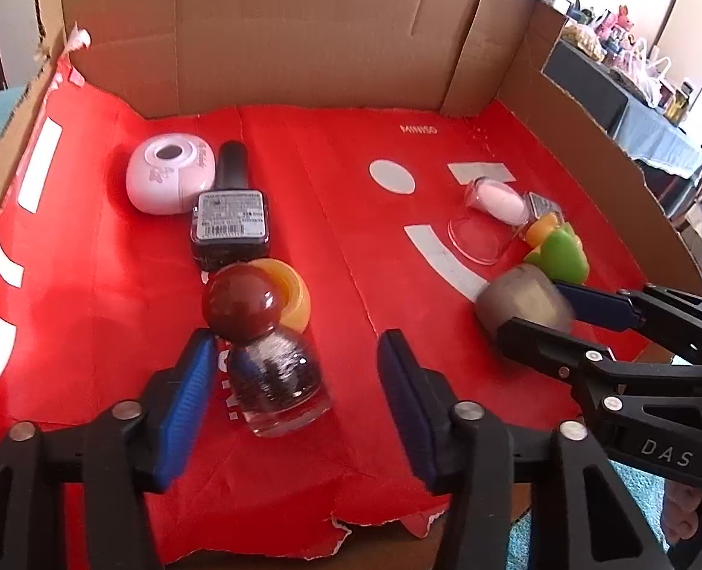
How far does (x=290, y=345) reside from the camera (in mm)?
107

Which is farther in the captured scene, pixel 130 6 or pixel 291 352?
pixel 130 6

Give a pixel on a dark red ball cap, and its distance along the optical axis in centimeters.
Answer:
(243,302), 10.5 centimeters

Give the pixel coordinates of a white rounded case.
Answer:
[169,181]

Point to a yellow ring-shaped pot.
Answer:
(296, 296)

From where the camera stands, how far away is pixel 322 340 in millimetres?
153

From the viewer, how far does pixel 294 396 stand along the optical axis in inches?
4.08

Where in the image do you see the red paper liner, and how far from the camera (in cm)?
(106, 293), 12.3 cm

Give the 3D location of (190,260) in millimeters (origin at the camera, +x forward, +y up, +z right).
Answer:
(157, 10, -72)

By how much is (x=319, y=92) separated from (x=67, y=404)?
0.802ft

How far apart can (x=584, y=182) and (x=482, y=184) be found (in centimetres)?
10.4

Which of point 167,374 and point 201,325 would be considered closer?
point 167,374

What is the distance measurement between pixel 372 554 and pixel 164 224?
0.164m

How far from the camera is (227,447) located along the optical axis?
0.393ft

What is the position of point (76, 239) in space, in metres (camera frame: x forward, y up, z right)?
(0.121, 0.016, -0.111)

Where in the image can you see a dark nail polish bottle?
(230, 220)

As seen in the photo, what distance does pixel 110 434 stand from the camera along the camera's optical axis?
62 millimetres

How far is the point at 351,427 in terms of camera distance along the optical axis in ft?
0.448

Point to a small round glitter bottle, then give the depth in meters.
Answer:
(281, 380), 0.102 meters

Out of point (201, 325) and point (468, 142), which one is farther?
point (468, 142)

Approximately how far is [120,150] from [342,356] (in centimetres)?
15.8

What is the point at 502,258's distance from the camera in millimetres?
215

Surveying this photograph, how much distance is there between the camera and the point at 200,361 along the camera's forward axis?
98 millimetres
